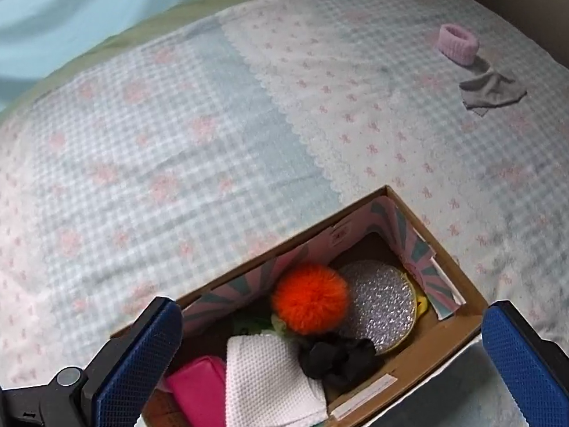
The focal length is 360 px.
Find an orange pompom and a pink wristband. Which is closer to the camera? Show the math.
Orange pompom: pixel (309, 296), depth ≈ 32.1 cm
Pink wristband: pixel (457, 42), depth ≈ 53.4 cm
Depths: 32.1 < 53.4
Answer: orange pompom
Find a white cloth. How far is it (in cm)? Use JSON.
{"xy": [270, 396], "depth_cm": 29.9}
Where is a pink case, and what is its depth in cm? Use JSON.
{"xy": [199, 386], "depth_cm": 29.4}
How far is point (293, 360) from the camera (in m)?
0.336
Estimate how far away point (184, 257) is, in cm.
40.7
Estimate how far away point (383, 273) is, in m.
0.391
